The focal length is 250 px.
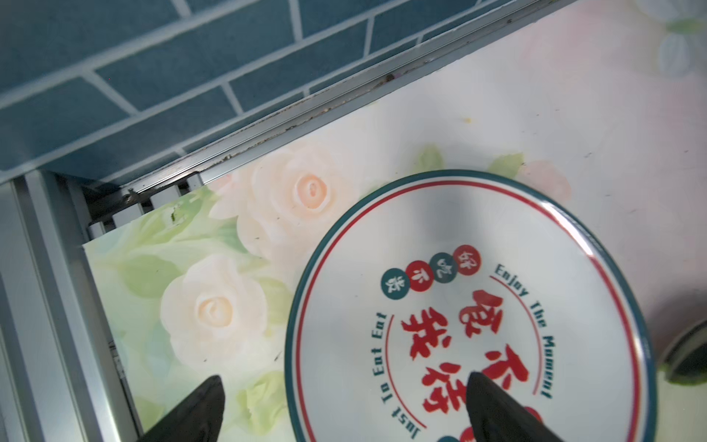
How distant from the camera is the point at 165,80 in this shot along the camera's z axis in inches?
6.67

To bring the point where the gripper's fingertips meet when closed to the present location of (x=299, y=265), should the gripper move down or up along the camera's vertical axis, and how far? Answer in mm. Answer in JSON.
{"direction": "up", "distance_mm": 36}

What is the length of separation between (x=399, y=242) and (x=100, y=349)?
0.20m

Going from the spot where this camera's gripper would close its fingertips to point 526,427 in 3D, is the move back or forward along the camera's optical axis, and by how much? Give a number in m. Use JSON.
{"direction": "back", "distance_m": 0.029}

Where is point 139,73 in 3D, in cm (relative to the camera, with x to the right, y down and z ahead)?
(-13.1, -10.1, 15.9)

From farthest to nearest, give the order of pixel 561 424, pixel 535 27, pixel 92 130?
pixel 535 27 → pixel 92 130 → pixel 561 424

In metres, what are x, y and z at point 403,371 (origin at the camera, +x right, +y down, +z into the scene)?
(0.037, 0.076, 0.155)

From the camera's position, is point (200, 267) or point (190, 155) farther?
point (190, 155)

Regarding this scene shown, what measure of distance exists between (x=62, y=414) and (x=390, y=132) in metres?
0.27

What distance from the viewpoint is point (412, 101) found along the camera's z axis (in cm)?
19.0

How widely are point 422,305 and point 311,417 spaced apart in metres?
0.09

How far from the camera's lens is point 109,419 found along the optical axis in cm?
14.9

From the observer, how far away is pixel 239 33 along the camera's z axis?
0.17 meters

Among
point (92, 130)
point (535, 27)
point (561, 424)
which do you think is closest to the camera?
point (561, 424)

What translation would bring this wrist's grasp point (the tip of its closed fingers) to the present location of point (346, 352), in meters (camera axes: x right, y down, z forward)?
(0.003, 0.014, 0.063)

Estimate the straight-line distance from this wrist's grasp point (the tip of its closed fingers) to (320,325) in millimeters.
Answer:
67

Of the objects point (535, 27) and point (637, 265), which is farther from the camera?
point (535, 27)

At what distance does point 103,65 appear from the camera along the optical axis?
0.15m

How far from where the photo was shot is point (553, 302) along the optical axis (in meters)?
0.16

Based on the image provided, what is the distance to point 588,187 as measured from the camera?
0.18 m

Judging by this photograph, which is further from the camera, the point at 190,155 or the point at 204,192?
the point at 190,155

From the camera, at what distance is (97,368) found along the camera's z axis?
0.15m

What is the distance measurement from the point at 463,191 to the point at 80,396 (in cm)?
27.6

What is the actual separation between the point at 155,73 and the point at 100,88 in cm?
3.3

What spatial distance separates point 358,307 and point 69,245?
0.664 ft

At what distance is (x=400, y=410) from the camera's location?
0.496 feet

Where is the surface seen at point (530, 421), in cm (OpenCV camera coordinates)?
(5.1, 4.6, 6.7)
